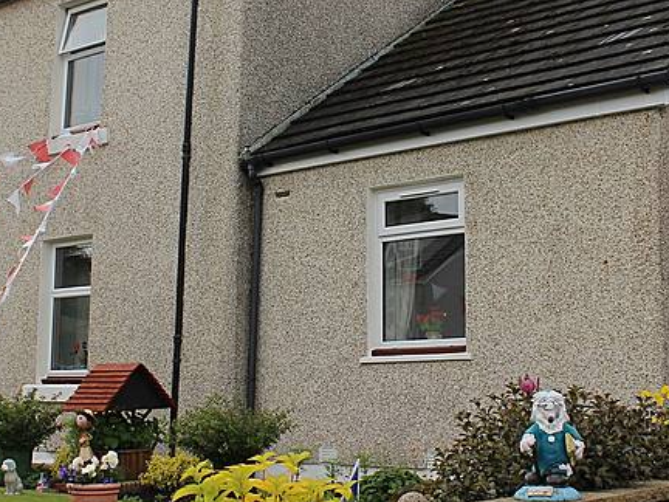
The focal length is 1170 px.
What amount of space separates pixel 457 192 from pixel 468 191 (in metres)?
0.29

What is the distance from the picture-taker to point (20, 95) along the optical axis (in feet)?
48.8

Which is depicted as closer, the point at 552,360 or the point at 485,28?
the point at 552,360

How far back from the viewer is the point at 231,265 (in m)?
11.8

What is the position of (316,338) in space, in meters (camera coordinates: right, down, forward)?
(-0.17, 0.84, 11.24)

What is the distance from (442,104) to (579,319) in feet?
8.31

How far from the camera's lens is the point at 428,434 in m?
10.2

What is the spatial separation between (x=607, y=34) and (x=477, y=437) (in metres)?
5.89

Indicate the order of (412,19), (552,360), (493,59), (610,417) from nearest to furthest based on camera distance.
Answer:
(610,417) < (552,360) < (493,59) < (412,19)

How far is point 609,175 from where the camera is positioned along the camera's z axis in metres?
9.06

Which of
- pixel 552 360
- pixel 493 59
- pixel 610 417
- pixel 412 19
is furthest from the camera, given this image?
pixel 412 19

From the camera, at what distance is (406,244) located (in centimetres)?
1075

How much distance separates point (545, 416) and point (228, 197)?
289 inches

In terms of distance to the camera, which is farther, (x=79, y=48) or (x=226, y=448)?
(x=79, y=48)

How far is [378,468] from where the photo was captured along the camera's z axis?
10.2 m

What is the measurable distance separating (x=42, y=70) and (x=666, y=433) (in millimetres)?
10816

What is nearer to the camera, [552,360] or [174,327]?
[552,360]

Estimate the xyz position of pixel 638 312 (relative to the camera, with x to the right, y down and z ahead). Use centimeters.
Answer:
(230, 46, 879)

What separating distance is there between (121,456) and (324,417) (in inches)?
80.1

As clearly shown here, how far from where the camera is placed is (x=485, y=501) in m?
5.00

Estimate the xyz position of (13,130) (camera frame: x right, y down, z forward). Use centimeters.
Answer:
(-409, -153, 1489)

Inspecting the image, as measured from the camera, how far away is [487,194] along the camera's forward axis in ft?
32.6

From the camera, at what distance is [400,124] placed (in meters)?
10.6
